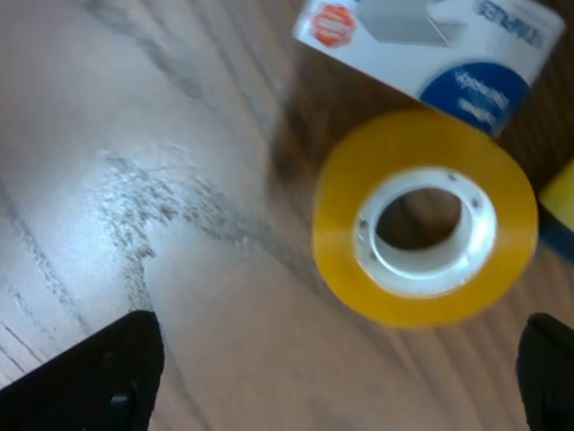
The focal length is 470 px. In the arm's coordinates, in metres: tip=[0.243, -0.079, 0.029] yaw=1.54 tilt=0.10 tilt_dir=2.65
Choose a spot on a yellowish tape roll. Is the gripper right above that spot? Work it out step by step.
Yellowish tape roll: pixel (424, 287)
Where the gripper would land: (329, 271)
Offset right in the image ≈ 0.024 m
Offset up in the image ≈ -0.004 m
Image right, in the arm's axes = (cos(yaw), sin(yaw)) = (cos(1.54), sin(1.54)) = (0.031, 1.000)
Image up, in the arm's axes = (-sin(yaw), cos(yaw)) = (-1.000, 0.031)
Move = offset right * image right + offset up * image up = 0.024 * (0.031, 1.000) + (-0.004) * (-1.000, 0.031) = (0.005, 0.024) m
New position = tip + move = (0.243, -0.079) + (0.005, 0.024) = (0.248, -0.055) m
Length of the move = sqrt(0.005^2 + 0.024^2) = 0.025 m
Lined up (within 0.02 m)? 0.025 >= 0.02, so no
